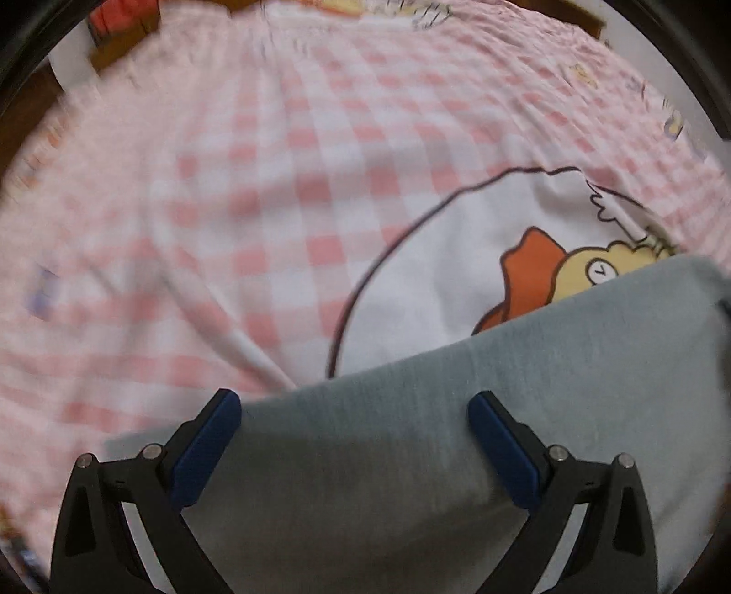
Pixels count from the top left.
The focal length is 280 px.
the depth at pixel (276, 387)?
0.115 metres

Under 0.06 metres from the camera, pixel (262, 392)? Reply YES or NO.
NO

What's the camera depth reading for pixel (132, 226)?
0.124 metres

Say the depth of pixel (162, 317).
0.118 metres

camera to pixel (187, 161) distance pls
0.130 metres

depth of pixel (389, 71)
0.152 metres

